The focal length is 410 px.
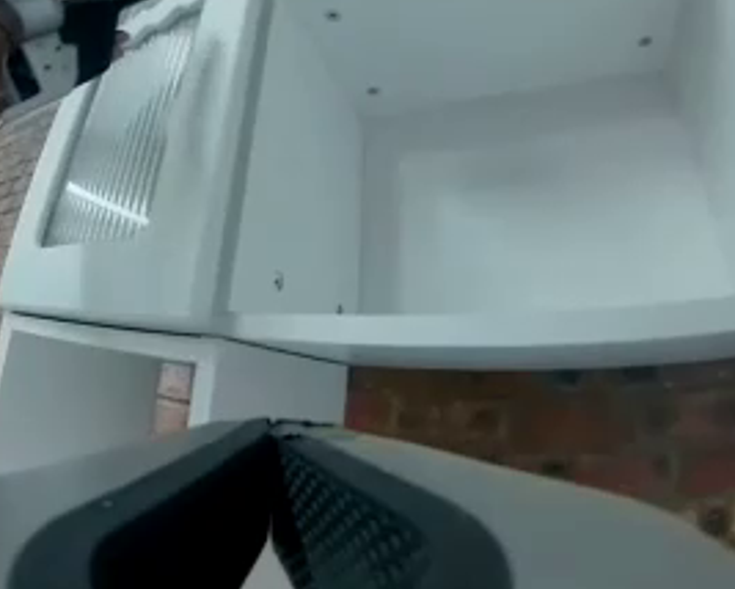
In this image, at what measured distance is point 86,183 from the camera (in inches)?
12.82

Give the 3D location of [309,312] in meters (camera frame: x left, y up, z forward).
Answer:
(0.049, -0.016, 0.361)

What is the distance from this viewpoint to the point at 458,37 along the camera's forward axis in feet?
1.286

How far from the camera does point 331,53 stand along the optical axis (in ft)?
1.353

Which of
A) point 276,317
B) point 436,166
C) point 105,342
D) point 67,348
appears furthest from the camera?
point 436,166

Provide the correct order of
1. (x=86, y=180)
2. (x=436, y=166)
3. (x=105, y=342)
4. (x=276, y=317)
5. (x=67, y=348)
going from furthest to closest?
(x=436, y=166) → (x=67, y=348) → (x=86, y=180) → (x=105, y=342) → (x=276, y=317)

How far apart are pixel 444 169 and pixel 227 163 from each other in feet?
0.999

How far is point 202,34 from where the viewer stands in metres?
0.296

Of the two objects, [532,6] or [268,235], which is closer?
[268,235]

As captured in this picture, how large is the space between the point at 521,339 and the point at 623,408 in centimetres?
34.7

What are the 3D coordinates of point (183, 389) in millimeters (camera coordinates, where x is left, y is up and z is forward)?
(280, -157, 609)

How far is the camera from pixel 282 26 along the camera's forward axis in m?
0.327

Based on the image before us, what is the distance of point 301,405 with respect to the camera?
13.82 inches

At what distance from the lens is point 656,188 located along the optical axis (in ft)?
1.343

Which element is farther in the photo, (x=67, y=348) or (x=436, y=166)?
(x=436, y=166)

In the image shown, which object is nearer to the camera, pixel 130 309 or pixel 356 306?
pixel 130 309

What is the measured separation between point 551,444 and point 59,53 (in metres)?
0.589

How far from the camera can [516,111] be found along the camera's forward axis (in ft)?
1.554

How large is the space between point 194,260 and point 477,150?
0.372 metres

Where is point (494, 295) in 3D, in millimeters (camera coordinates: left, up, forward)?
(-132, -3, 444)

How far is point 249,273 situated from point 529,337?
17.7 cm

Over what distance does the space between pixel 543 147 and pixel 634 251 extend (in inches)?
5.92

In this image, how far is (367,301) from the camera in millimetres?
482
